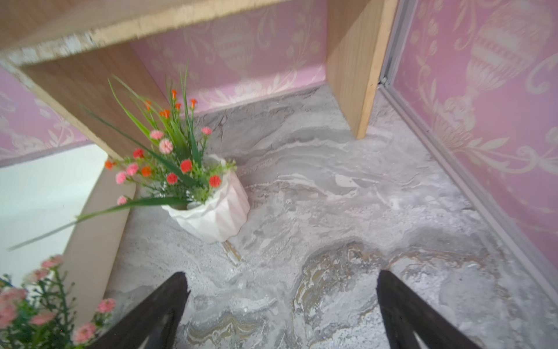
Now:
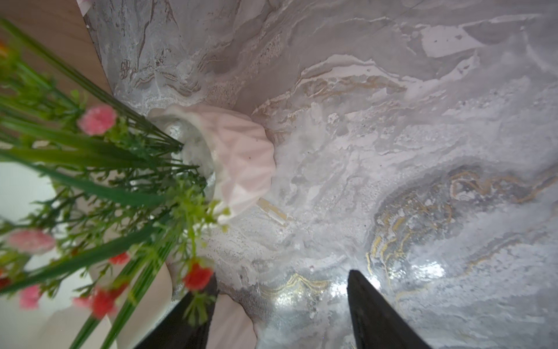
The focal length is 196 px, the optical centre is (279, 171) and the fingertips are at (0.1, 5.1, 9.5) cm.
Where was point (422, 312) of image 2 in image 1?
out of view
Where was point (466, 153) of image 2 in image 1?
[355, 234]
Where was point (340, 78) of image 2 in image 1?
[296, 183]
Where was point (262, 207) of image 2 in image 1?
[225, 247]
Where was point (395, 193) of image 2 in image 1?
[316, 252]
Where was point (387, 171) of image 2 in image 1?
[313, 237]
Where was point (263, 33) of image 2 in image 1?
[264, 156]
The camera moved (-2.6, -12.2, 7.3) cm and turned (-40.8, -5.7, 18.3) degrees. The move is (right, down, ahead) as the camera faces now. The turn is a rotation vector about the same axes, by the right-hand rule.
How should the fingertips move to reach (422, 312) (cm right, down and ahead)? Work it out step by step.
In image 1: out of view, so can't triangulate
Depth by eye: about 16.6 cm
Right of the camera: about 12.1 cm
Down from the camera: about 11.2 cm
From the fingertips = (right, down, depth) - fingertips = (12.1, 11.2, 16.6) - (0.1, 5.1, 9.5) = (12.0, 6.1, 7.1) cm
Between the fingers? no
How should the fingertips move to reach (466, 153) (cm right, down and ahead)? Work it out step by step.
In image 1: (355, 234)
Lens distortion: small, but non-square pixels can throw off triangulation
Depth by eye: about 14.3 cm
Right of the camera = (x - centre x) * depth / focal length = (466 - 279) * 14.3 / 196 = 13.6 cm
Down from the camera = (y - centre y) * depth / focal length = (153 - 171) * 14.3 / 196 = -1.3 cm
From the fingertips = (right, down, depth) - fingertips = (13.6, -1.3, 14.3) - (0.1, 5.1, 9.5) = (13.5, -6.4, 4.8) cm
Between the fingers? no
